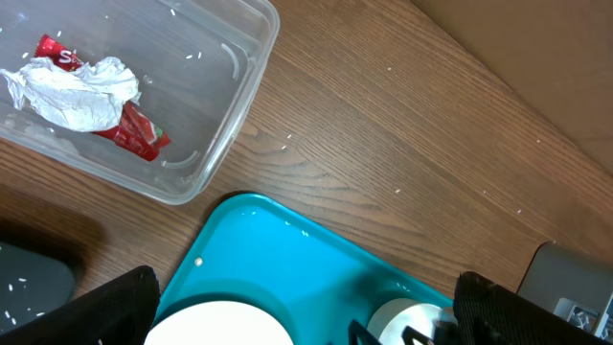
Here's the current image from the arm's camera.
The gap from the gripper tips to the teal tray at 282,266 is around 288 mm.
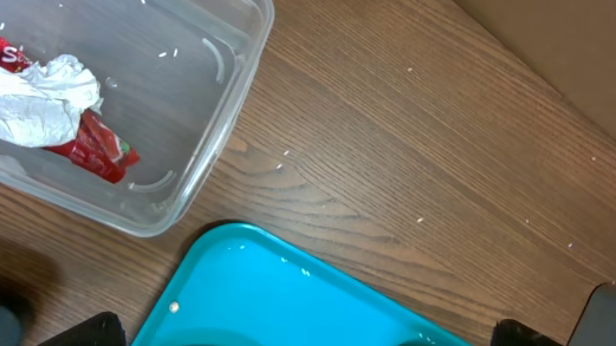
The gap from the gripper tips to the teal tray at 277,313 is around 288 mm.
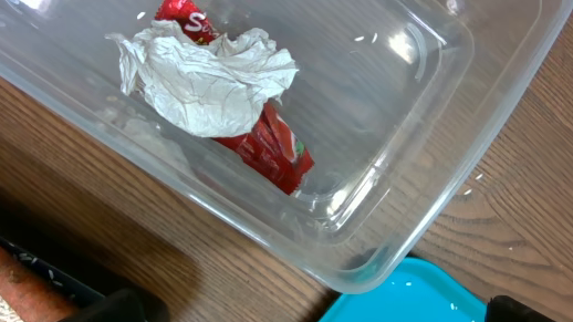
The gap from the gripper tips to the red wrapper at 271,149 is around 145 mm.
